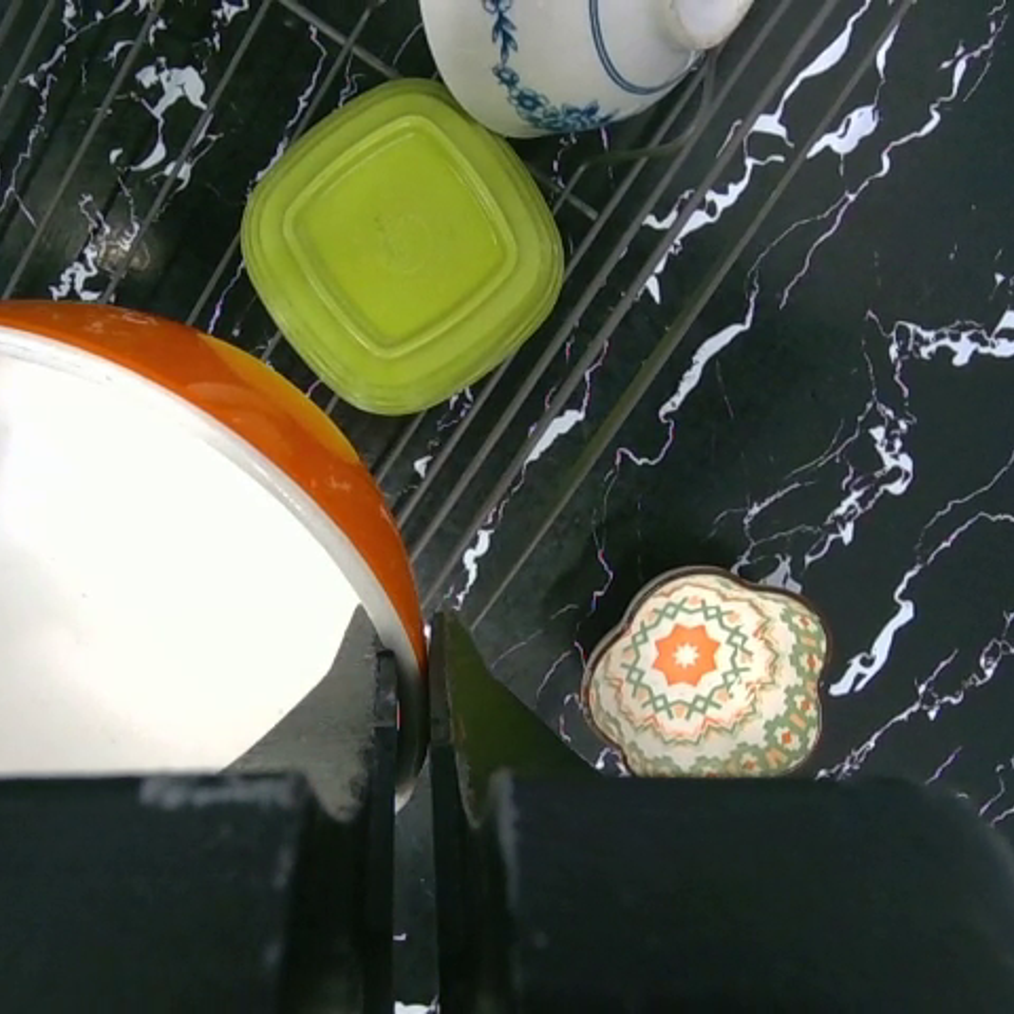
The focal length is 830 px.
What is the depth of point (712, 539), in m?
0.350
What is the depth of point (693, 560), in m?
0.353
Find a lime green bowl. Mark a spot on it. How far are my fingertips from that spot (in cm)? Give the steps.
Where the fingertips would meet: pixel (416, 624), depth ≈ 14.9 cm
Lime green bowl: pixel (398, 237), depth ≈ 25.5 cm
Ahead = object depth - fingertip depth = 25.5 - 14.9 = 10.6 cm
Right of the fingertips ≈ -0.7 cm
Down from the fingertips ≈ -10.5 cm
Straight-line distance = sqrt(ahead^2 + right^2 + down^2) = sqrt(10.6^2 + (-0.7)^2 + (-10.5)^2) = 14.9 cm
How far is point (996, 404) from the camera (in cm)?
33.9
